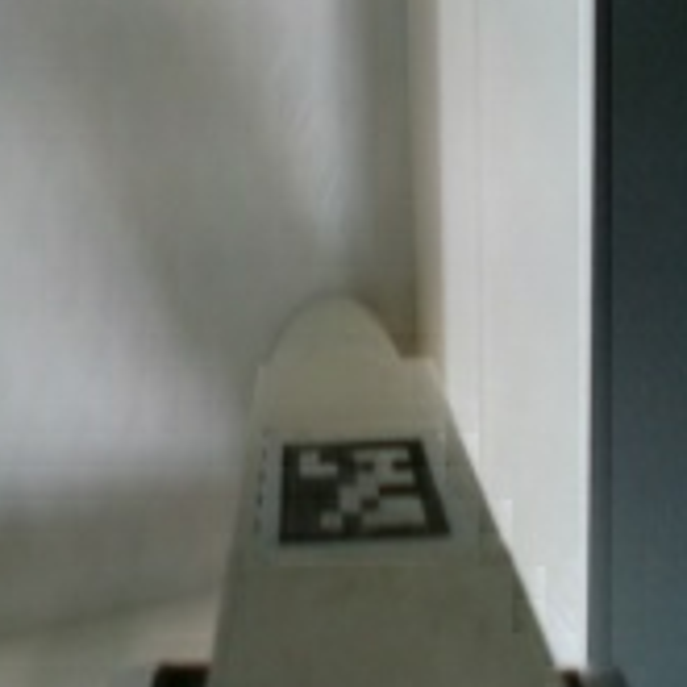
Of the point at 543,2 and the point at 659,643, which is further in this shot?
the point at 659,643

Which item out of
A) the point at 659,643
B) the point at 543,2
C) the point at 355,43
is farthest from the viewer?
the point at 659,643

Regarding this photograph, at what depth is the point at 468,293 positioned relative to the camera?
0.119 m

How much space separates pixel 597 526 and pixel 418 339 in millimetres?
54

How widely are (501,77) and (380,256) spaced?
36mm

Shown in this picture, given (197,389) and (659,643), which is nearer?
(197,389)

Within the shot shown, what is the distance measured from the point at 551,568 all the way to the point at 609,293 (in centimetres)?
4.3

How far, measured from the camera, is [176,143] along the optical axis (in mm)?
133

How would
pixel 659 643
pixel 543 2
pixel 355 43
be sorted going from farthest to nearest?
pixel 659 643 → pixel 355 43 → pixel 543 2

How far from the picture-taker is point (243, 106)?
13.3 cm

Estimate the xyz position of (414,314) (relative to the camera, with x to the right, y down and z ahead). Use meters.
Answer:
(0.015, -0.004, 0.143)

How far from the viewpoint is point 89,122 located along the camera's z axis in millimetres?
130

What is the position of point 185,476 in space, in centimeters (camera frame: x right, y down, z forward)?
(-3.5, 1.6, 14.2)

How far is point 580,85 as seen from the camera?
116 mm

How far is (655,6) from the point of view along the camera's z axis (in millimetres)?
144

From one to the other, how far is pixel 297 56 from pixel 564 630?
0.084 meters

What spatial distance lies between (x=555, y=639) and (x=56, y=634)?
105 mm

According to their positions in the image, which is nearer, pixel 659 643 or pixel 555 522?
pixel 555 522

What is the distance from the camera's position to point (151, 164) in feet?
0.435

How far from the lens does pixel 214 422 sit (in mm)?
141

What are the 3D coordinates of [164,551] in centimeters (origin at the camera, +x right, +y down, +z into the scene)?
(-4.0, 2.6, 14.4)

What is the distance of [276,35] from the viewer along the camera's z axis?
0.434 ft

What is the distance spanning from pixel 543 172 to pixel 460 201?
0.015m
